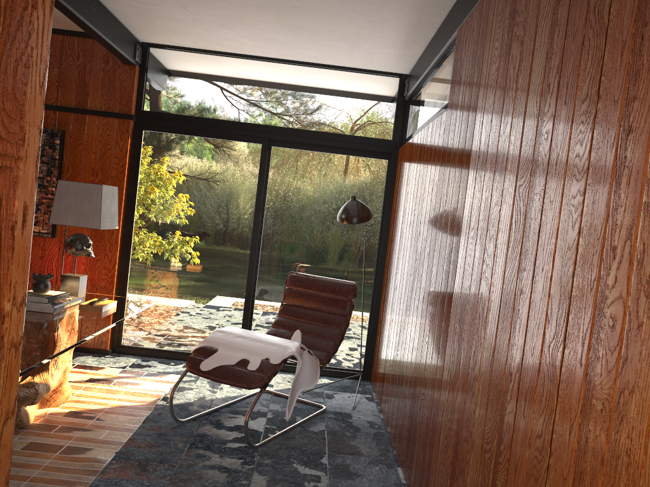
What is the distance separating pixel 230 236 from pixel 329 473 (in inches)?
90.6

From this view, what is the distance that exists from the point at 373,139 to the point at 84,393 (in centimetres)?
287

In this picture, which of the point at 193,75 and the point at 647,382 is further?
the point at 193,75

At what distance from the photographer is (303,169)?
4.71 metres

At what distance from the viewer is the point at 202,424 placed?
11.1ft

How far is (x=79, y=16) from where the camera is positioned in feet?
11.3

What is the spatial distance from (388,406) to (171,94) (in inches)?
117

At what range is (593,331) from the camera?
3.99 feet

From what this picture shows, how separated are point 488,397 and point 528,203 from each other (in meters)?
0.64

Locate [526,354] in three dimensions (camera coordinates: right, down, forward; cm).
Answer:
(56, 31, 156)

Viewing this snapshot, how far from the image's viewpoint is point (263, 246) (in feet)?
15.5

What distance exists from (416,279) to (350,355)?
173 centimetres

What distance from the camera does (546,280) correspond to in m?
1.49

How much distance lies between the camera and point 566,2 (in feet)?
5.14

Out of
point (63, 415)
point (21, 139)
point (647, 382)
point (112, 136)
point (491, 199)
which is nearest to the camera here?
point (21, 139)

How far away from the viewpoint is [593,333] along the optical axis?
121 centimetres

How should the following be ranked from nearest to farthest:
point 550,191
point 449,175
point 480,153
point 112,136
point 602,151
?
point 602,151, point 550,191, point 480,153, point 449,175, point 112,136

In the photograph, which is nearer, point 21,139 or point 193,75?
point 21,139

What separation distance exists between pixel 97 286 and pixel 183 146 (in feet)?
4.42

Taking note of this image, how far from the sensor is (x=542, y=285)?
1.51 metres

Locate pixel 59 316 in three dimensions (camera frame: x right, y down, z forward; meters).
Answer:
(-1.42, 0.39, 3.01)

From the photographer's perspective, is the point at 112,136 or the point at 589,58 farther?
the point at 112,136

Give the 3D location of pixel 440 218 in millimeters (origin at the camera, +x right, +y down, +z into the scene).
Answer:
(580, -126, 2834)
